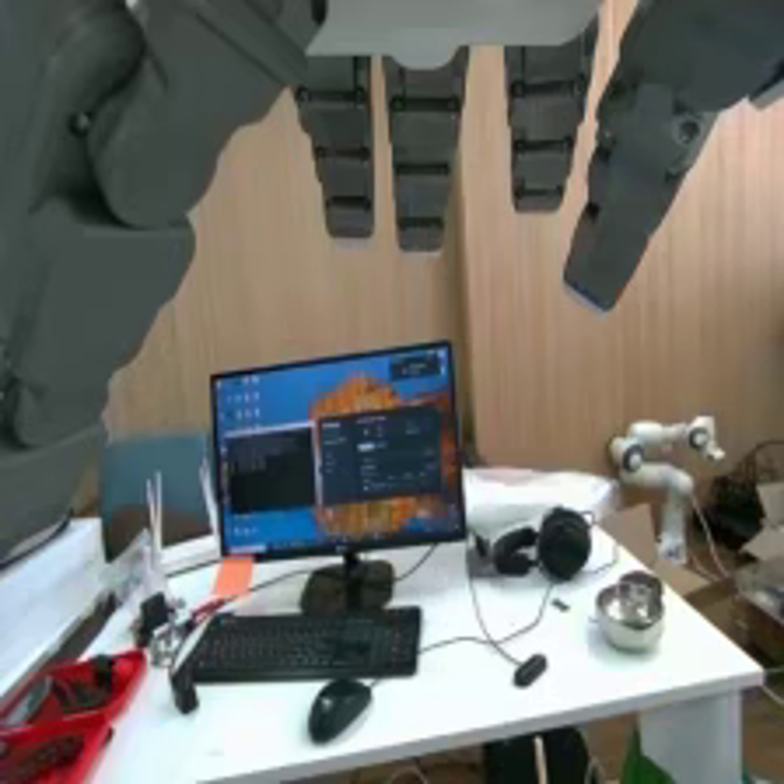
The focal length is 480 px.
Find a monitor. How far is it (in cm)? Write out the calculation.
Location: (351, 456)
Endpoints: (217, 487), (461, 469)
Apparent size = √((461 - 217)² + (487 - 469)²) = 245 px
Physical size ≈ 54.6 cm
Distance from the camera = focal length · physical size / apparent size = 480 · 54.6 / 245 = 107.0 cm
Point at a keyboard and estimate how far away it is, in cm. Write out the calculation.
Location: (376, 642)
Endpoints: (197, 650), (417, 642)
Apparent size = √((417 - 197)² + (650 - 642)²) = 220 px
Physical size ≈ 43.0 cm
Distance from the camera = focal length · physical size / apparent size = 480 · 43.0 / 220 = 93.8 cm
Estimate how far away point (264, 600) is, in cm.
109.4
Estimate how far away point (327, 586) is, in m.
1.09
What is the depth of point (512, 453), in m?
2.60
